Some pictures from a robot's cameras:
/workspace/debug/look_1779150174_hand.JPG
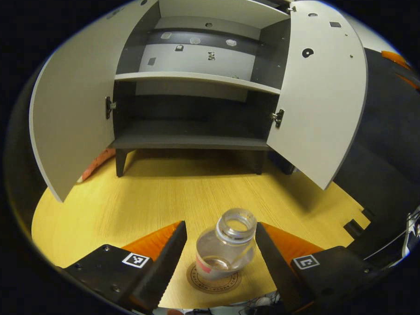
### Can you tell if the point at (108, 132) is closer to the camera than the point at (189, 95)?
Yes

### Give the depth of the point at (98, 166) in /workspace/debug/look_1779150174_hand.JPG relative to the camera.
That's 40.6 cm.

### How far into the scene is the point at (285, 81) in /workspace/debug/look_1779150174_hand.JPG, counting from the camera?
That's 31.3 cm.

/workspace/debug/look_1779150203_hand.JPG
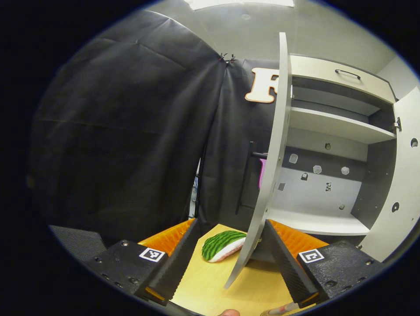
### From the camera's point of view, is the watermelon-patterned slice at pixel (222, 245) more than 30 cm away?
Yes

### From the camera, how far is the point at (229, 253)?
About 49.2 cm.

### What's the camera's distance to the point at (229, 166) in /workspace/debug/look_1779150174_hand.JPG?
The depth is 48.8 cm.

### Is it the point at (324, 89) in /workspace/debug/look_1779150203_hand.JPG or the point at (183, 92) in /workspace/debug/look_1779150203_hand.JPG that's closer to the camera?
Going with the point at (324, 89) in /workspace/debug/look_1779150203_hand.JPG.

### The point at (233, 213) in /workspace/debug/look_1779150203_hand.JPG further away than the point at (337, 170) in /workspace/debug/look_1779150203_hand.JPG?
Yes

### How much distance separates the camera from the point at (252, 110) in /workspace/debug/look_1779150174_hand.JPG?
52.0 cm.

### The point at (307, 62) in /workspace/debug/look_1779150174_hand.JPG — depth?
It's 22.8 cm away.

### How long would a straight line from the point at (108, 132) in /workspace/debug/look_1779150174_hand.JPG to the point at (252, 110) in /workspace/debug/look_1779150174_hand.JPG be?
48.0 cm

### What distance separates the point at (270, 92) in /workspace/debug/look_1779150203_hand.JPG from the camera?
Depth: 68.2 cm.

